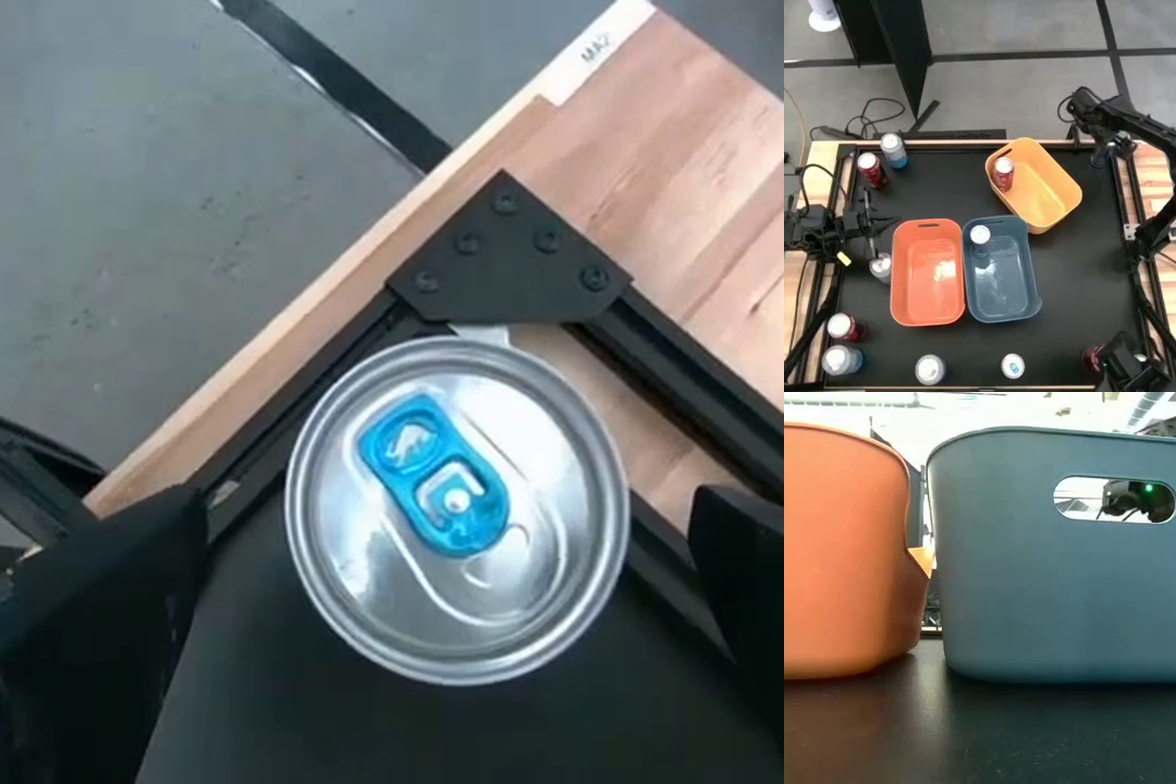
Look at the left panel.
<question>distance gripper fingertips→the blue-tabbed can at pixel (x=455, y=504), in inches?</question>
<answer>0.2 inches.</answer>
